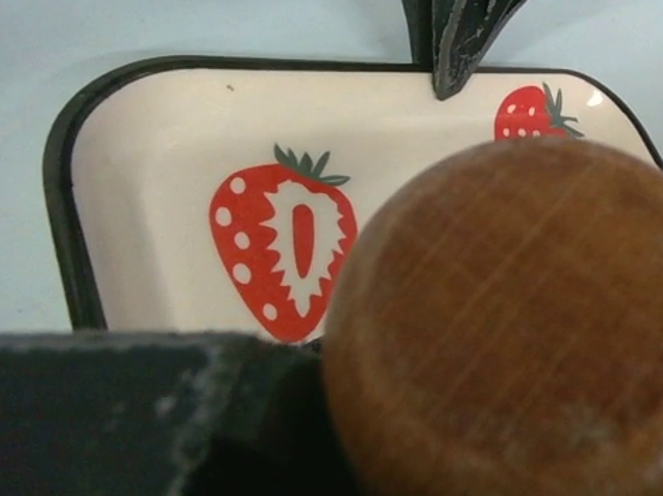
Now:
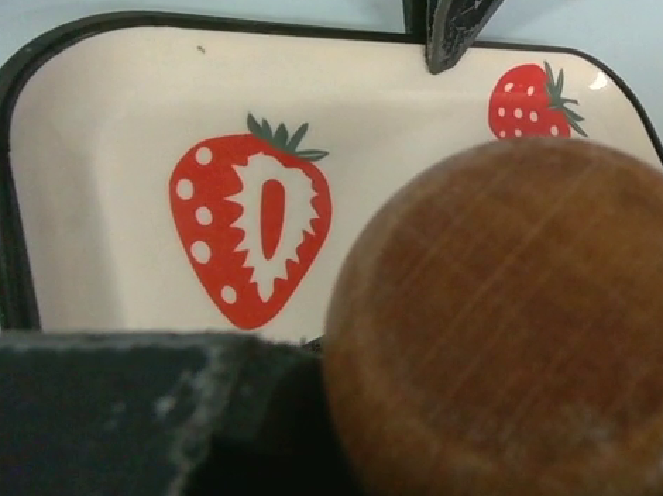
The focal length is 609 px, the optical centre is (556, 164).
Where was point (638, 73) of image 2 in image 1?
[632, 90]
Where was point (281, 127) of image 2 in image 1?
[305, 156]
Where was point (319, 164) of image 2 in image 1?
[343, 188]
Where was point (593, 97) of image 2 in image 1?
[591, 114]
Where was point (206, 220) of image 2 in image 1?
[244, 244]
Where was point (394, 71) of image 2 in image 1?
[405, 99]
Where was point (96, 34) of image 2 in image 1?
[139, 78]
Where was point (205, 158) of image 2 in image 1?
[239, 187]
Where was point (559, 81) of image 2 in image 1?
[558, 100]
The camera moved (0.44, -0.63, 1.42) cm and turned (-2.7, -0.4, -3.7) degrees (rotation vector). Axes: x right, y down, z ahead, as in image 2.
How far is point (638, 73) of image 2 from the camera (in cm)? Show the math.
Same point in image 1: (632, 90)
Lens distortion: small
Corrected for the turn = (632, 90) rotated by (2.7, 0.4, 3.7) degrees = (642, 66)
Parallax in y = 66 - 73 = -7 px, too small to triangulate
Depth by eye: about 38.4 cm
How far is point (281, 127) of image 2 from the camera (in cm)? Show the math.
Same point in image 1: (305, 156)
Lens distortion: small
Corrected for the turn = (305, 156) rotated by (2.7, 0.4, 3.7) degrees = (311, 111)
Parallax in x = 311 - 281 = 30 px
Pixels from centre = 311 - 556 = -245 px
Depth = (focal length * move right - pixels from centre * move ahead) / parallax = (609 * 0.44 - (-245) * 1.42) / 30 = (267.96 - (-347.9)) / 30 = 615.86 / 30 = 20.5 cm
